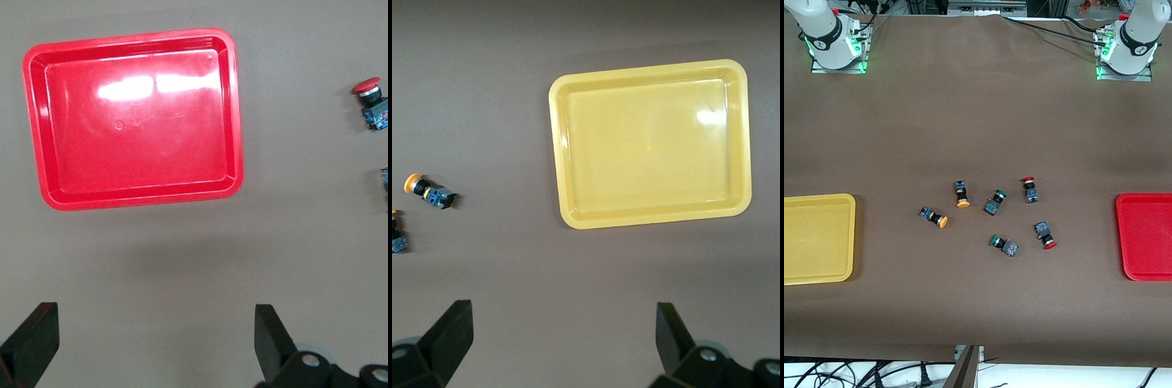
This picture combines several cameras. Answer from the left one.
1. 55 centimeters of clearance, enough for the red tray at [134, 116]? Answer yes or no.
Yes
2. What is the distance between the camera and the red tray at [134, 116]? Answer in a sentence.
From where the picture was taken, the red tray at [134, 116] is about 21.7 inches away.
